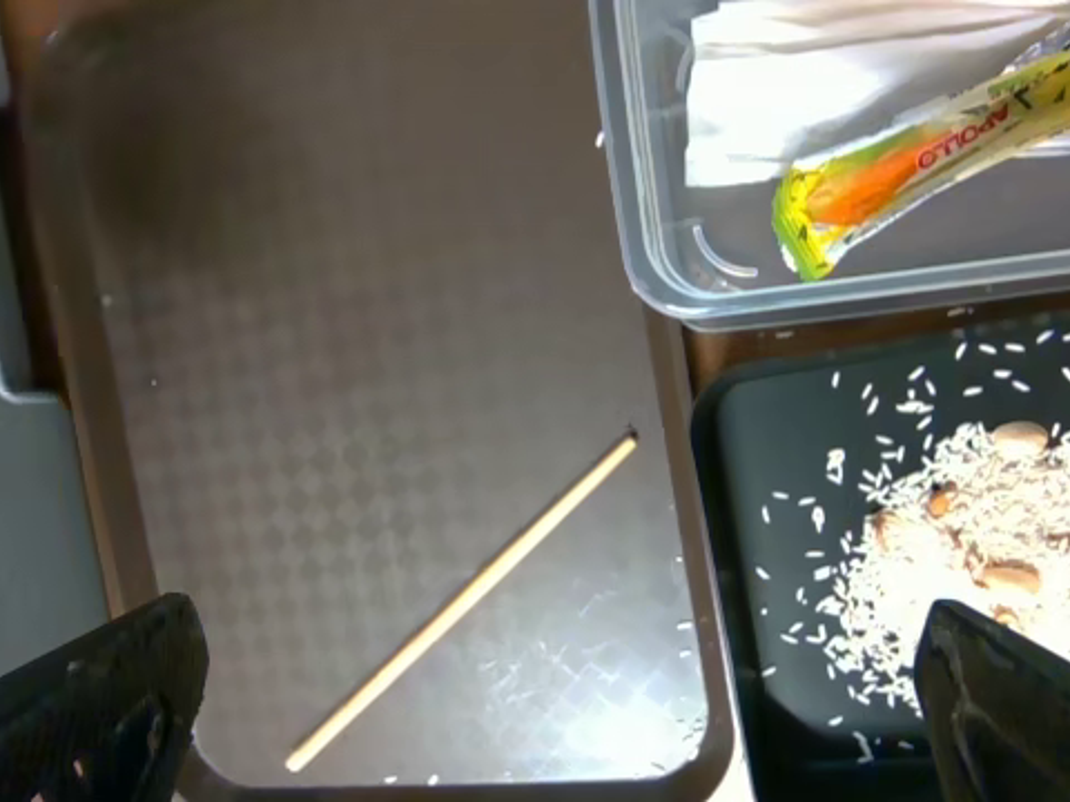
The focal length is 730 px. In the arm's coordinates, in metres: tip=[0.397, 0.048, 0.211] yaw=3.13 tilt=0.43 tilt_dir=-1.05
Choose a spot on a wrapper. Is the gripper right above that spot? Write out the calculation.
Wrapper: at (984, 123)
Where the gripper would land: (669, 454)
Error right in the picture ~ 0.106 m
Error up in the picture ~ 0.120 m
Picture right, in the arm's axes = (cos(yaw), sin(yaw)) = (cos(3.13), sin(3.13)) = (-1.000, 0.012)
Picture up, in the arm's axes = (-sin(yaw), cos(yaw)) = (-0.012, -1.000)
Move = error right * picture right + error up * picture up = 0.106 * (-1.000, 0.012) + 0.120 * (-0.012, -1.000) = (-0.107, -0.119) m
Target = tip + move = (0.397, 0.048) + (-0.107, -0.119) = (0.290, -0.071) m
Length of the move = sqrt((-0.107)**2 + (-0.119)**2) = 0.160 m
Lined up (within 0.02 m)? 0.160 >= 0.02, so no
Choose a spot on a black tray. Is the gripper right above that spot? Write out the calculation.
Black tray: at (736, 446)
Where the gripper would land: (669, 454)
Error right in the picture ~ 0.027 m
Error up in the picture ~ 0.004 m
Picture right, in the arm's axes = (cos(yaw), sin(yaw)) = (cos(3.13), sin(3.13)) = (-1.000, 0.012)
Picture up, in the arm's axes = (-sin(yaw), cos(yaw)) = (-0.012, -1.000)
Move = error right * picture right + error up * picture up = 0.027 * (-1.000, 0.012) + 0.004 * (-0.012, -1.000) = (-0.027, -0.004) m
Target = tip + move = (0.397, 0.048) + (-0.027, -0.004) = (0.370, 0.044) m
Length of the move = sqrt((-0.027)**2 + (-0.004)**2) = 0.027 m
Lined up (within 0.02 m)? 0.027 >= 0.02, so no
